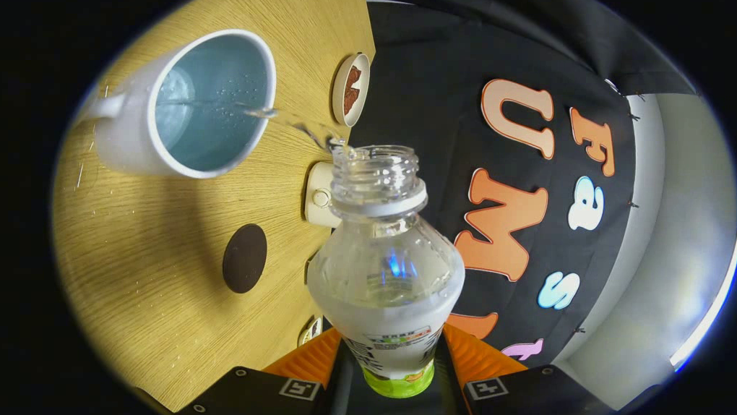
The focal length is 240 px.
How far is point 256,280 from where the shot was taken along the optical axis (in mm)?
344

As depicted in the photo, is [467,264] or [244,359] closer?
[244,359]

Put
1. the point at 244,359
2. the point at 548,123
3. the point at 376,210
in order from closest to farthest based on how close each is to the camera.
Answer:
the point at 376,210, the point at 244,359, the point at 548,123

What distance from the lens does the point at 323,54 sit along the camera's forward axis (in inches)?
13.77

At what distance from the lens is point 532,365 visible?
703mm

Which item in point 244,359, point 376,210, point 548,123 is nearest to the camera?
point 376,210

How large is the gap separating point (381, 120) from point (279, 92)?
16.98 inches

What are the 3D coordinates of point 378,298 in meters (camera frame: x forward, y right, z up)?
(0.073, 0.003, -0.034)

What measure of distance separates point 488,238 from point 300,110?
2.113 ft

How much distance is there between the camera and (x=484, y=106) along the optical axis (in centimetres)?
64.5

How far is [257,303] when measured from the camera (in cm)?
34.7

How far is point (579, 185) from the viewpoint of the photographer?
633 millimetres

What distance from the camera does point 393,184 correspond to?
0.074 metres

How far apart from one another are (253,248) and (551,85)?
3.760ft

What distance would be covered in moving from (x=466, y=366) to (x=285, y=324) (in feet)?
1.606

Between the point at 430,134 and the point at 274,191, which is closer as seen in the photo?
the point at 274,191

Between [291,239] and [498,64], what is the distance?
0.944 metres

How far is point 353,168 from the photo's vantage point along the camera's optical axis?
7.6 centimetres

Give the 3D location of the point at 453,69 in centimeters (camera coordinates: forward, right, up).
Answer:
(64.4, 26.8, 55.6)

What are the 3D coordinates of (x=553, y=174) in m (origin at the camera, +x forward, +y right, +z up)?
(0.638, 0.638, 0.150)

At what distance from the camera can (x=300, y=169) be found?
0.435 metres

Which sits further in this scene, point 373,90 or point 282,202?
point 373,90

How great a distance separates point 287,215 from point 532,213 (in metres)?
0.723
